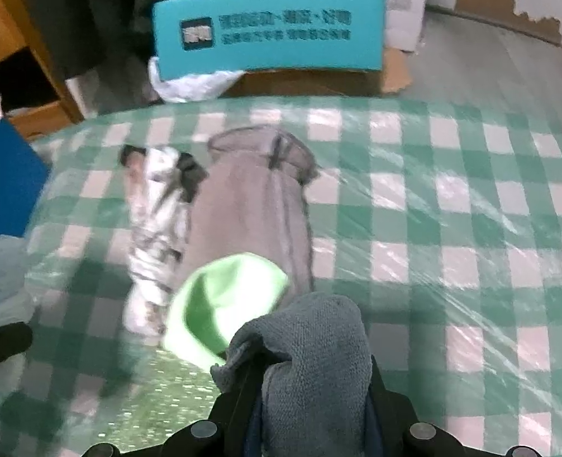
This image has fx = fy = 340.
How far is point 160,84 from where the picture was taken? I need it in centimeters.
Depth: 52.0cm.
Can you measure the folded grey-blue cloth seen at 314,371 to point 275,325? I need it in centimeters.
Roughly 2.1cm.
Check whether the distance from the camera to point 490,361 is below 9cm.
Nope
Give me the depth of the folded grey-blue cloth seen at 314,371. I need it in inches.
It's about 3.6in away.
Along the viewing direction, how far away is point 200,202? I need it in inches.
Depth: 10.1in.
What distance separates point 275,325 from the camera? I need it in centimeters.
It's about 10.5cm away.
